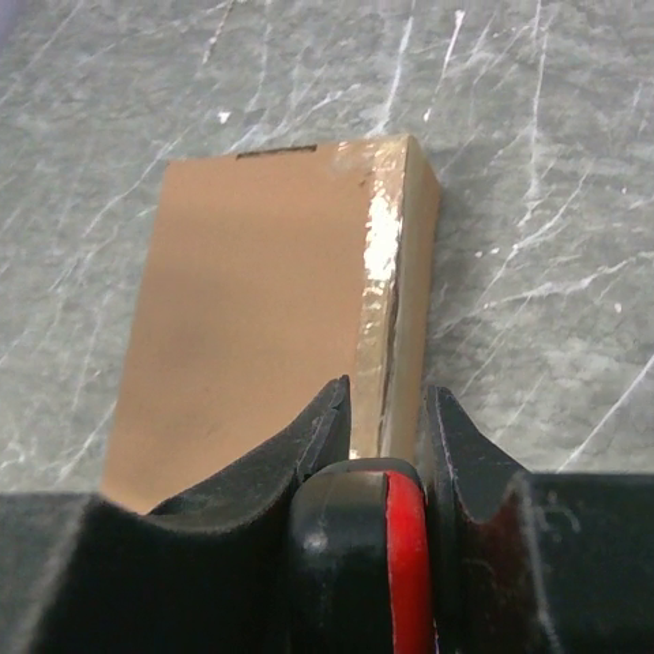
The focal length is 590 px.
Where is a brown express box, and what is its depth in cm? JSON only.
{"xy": [282, 305], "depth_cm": 34.7}
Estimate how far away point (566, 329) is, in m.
0.355
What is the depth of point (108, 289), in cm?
48.3
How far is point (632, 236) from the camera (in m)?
0.357
